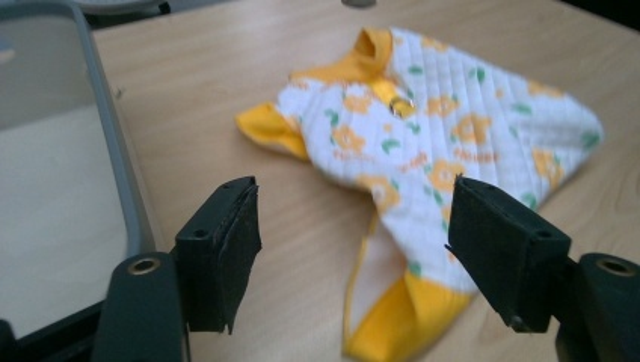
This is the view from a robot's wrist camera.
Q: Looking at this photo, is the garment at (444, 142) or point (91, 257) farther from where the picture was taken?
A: The garment at (444, 142).
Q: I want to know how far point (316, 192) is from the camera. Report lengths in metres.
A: 0.242 m.
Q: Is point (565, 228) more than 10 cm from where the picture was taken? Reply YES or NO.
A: YES.
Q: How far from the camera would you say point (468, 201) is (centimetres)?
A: 8.9 cm.
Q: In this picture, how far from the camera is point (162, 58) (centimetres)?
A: 35.4 cm.
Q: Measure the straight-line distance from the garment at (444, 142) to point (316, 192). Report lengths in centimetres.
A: 10.7 cm.
